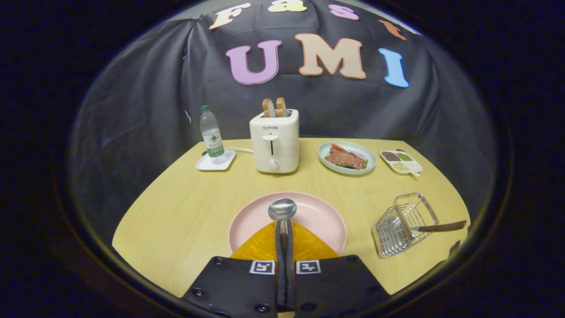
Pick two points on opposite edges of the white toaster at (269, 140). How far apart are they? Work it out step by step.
Real size ≈ 12.3 cm
Edge pixels: (252, 141), (298, 140)
Size in pixels = √((298 - 252)² + (141 - 140)²) = 46 px
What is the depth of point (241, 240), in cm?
22.2
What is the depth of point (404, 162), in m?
0.417
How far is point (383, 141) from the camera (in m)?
0.656
